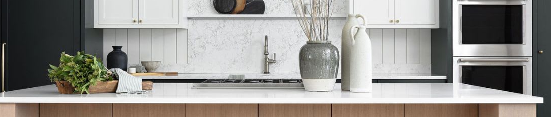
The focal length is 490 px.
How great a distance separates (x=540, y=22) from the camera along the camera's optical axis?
11.8 ft

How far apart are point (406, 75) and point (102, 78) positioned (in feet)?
8.34

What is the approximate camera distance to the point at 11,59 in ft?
11.5

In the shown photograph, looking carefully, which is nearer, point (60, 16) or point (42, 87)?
point (42, 87)

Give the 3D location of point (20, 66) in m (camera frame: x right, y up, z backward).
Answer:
(-1.83, -0.06, -3.50)

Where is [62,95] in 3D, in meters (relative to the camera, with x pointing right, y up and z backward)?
(-0.71, -0.12, -1.63)

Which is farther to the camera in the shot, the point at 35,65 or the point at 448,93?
the point at 35,65

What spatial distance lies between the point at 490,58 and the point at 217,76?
6.63 ft

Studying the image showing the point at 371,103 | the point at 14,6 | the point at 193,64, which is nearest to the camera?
the point at 371,103

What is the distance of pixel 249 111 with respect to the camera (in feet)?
6.00

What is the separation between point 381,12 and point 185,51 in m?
1.66

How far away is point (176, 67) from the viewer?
4192mm

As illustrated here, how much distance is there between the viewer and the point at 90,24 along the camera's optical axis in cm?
368

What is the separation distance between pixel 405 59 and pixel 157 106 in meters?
2.85

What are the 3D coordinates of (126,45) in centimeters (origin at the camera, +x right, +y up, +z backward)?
(-128, 11, -418)

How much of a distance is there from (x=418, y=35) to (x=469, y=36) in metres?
0.60

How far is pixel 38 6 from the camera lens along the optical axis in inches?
138

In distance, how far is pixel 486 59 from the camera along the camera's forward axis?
11.8 ft

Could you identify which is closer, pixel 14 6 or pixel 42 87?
pixel 42 87

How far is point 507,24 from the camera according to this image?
360 centimetres

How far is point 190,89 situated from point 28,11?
7.14 ft

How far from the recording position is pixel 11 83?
3.50 metres

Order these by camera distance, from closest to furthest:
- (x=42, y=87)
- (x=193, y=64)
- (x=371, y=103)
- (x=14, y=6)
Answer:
(x=371, y=103) → (x=42, y=87) → (x=14, y=6) → (x=193, y=64)
